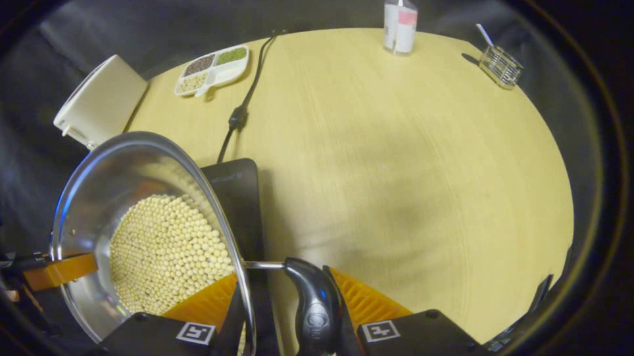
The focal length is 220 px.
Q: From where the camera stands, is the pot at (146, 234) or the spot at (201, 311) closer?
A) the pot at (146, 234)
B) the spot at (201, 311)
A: B)
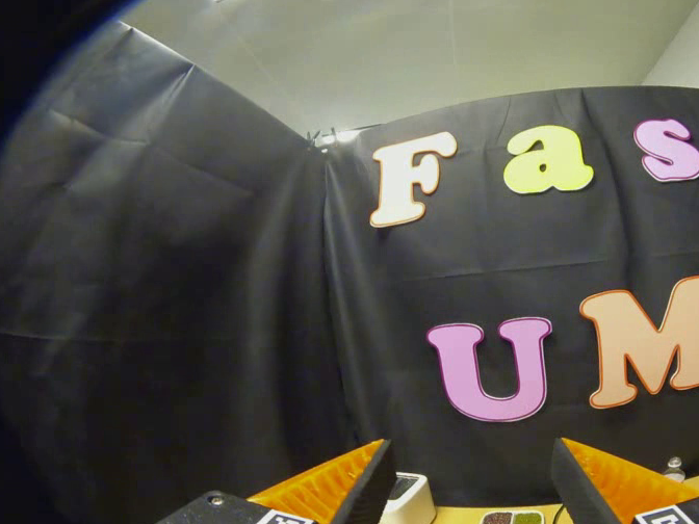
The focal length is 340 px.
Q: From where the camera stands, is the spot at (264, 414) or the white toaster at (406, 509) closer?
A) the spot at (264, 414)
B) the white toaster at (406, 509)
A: B)
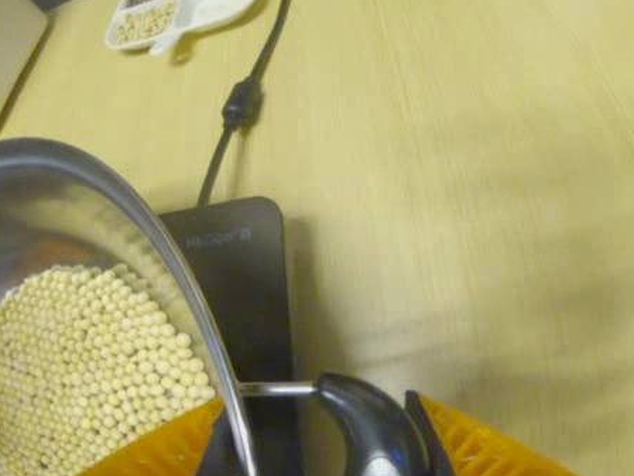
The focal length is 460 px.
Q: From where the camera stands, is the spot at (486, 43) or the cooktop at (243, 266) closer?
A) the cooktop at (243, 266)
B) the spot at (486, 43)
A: A)
